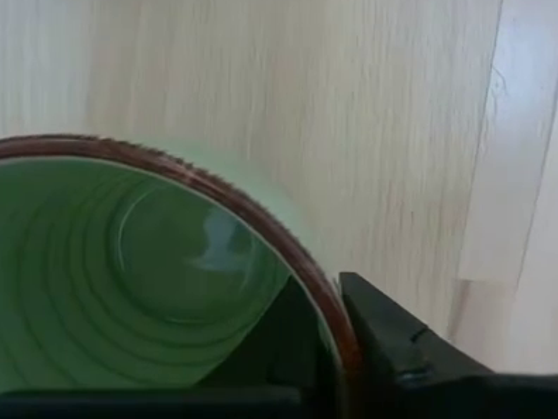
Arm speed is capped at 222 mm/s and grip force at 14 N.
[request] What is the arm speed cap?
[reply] The arm speed cap is 222 mm/s.
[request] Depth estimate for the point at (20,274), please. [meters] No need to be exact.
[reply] 0.12 m
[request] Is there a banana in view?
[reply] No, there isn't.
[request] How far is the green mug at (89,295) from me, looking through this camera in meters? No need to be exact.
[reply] 0.14 m
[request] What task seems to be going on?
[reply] Gripping or moving a cup-like vessel.
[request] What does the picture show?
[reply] A close view into a round green vessel with a brown rim, with black gripper parts at the bottom and a pale wood-look surface behind.
